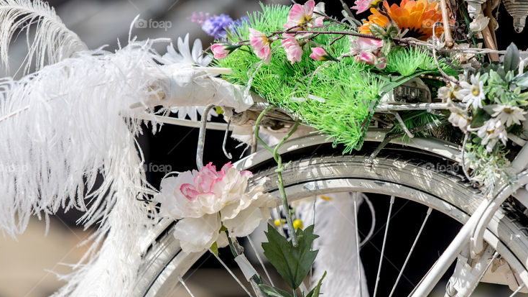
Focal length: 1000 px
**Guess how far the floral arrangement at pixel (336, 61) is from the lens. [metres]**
about 1.187 m

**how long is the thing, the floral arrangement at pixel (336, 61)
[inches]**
about 10.9 in

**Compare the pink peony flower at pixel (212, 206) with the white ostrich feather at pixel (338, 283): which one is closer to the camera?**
the pink peony flower

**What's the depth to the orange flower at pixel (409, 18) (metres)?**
about 1.193 m

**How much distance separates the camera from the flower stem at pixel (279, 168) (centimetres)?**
about 121.8 cm

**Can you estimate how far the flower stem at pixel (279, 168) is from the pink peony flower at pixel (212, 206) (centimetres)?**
about 9.7 cm

